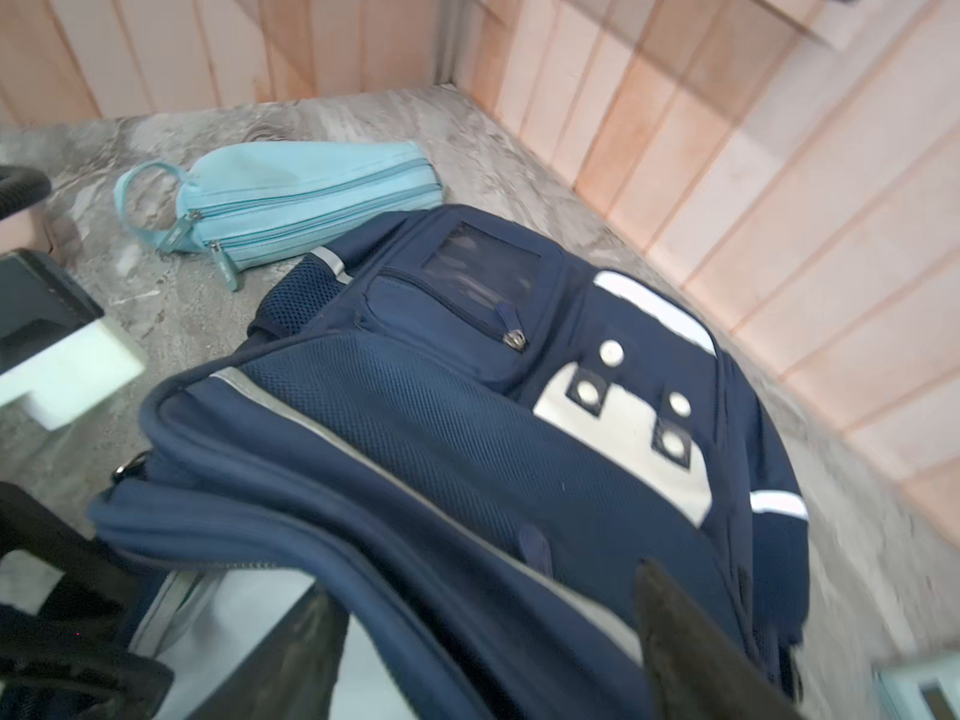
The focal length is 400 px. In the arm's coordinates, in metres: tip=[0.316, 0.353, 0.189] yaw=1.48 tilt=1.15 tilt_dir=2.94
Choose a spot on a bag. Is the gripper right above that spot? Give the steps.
Bag: at (268, 198)
Where the gripper would land: (412, 646)
Offset right in the picture ≈ -0.153 m
Offset up in the picture ≈ 0.281 m
Picture right, in the arm's axes = (cos(yaw), sin(yaw)) = (cos(1.48), sin(1.48)) = (0.091, 0.996)
Picture up, in the arm's axes = (-sin(yaw), cos(yaw)) = (-0.996, 0.091)
Move = offset right · picture right + offset up · picture up = -0.153 · (0.091, 0.996) + 0.281 · (-0.996, 0.091) = (-0.294, -0.127) m
New position = tip + move = (0.316, 0.353) + (-0.294, -0.127) = (0.022, 0.226) m
Distance to move = √((-0.294)² + (-0.127)²) = 0.320 m
Lined up (within 0.02 m)? 0.320 ≥ 0.02, so no
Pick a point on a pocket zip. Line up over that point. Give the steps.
Pocket zip: at (512, 336)
Where the gripper would land: (412, 646)
Offset right in the picture ≈ 0.039 m
Offset up in the picture ≈ 0.153 m
Picture right, in the arm's axes = (cos(yaw), sin(yaw)) = (cos(1.48), sin(1.48)) = (0.091, 0.996)
Picture up, in the arm's axes = (-sin(yaw), cos(yaw)) = (-0.996, 0.091)
Move = offset right · picture right + offset up · picture up = 0.039 · (0.091, 0.996) + 0.153 · (-0.996, 0.091) = (-0.149, 0.053) m
New position = tip + move = (0.316, 0.353) + (-0.149, 0.053) = (0.167, 0.406) m
Distance to move = √((-0.149)² + 0.053²) = 0.158 m
Lined up before the move (within 0.02 m)? 0.158 ≥ 0.02, so no
